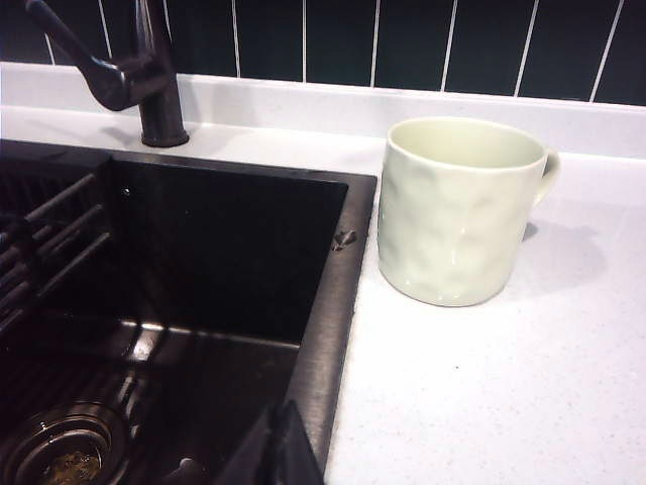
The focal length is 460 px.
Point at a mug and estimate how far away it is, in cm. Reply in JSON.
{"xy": [461, 211], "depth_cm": 24.6}
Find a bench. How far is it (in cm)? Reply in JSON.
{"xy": [524, 394], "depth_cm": 22.6}
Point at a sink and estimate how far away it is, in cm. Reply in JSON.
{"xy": [333, 302], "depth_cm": 27.7}
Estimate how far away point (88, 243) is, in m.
0.454
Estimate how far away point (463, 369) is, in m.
0.239
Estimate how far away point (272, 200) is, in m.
0.432
